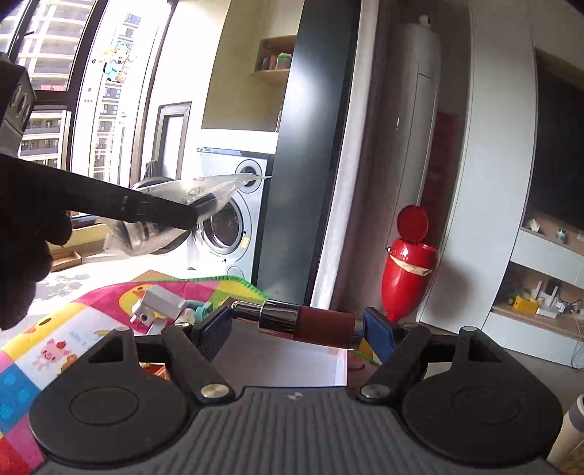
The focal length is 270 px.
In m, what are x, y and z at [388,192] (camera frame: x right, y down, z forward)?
(0.490, -0.288, 1.372)

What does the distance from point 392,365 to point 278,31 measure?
2.29 meters

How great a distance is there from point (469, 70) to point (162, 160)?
7.519ft

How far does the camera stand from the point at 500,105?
1082mm

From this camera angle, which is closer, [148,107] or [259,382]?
[259,382]

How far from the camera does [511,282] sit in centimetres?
143.7

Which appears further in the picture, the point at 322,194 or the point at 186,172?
the point at 186,172

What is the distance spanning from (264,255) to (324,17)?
1.38 m

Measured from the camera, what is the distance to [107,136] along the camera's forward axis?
1.73 m

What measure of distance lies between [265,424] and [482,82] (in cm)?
183.4

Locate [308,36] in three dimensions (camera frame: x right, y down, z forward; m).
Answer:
(0.067, -1.105, 1.121)

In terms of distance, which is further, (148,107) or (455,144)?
(148,107)

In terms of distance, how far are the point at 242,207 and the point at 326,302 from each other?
702 mm

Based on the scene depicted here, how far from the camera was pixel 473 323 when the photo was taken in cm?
142.6

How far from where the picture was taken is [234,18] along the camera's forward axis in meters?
1.45

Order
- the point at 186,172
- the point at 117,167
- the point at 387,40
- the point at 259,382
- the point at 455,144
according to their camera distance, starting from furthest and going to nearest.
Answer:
the point at 117,167 > the point at 186,172 > the point at 455,144 > the point at 387,40 > the point at 259,382

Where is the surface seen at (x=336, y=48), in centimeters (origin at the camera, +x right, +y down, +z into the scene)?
(19.9, -98.4, 107.8)

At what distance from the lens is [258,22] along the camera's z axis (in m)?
1.62

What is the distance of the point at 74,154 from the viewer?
150.2cm

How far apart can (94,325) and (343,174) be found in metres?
1.13

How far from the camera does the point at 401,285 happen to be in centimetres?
120.1

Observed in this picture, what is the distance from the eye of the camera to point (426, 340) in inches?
3.23

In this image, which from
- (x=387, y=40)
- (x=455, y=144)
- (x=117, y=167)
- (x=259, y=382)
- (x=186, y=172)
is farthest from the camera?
(x=117, y=167)
